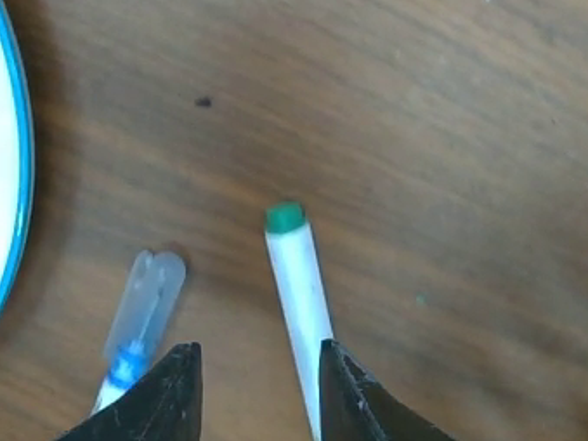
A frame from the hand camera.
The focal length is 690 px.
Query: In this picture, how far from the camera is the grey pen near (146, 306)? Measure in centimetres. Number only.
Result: 20.8
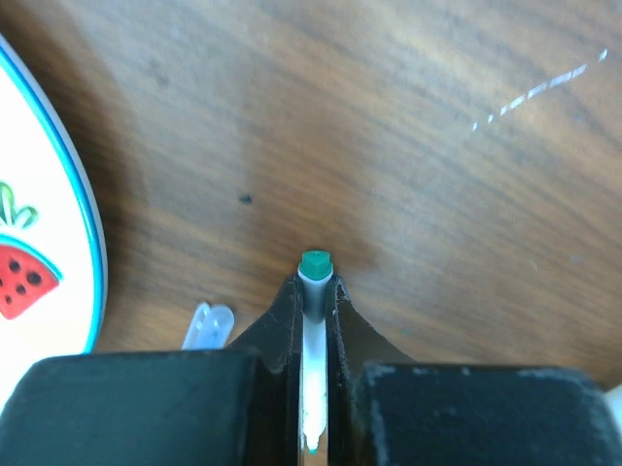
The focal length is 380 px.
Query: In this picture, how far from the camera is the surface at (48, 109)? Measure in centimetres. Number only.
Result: 10.4
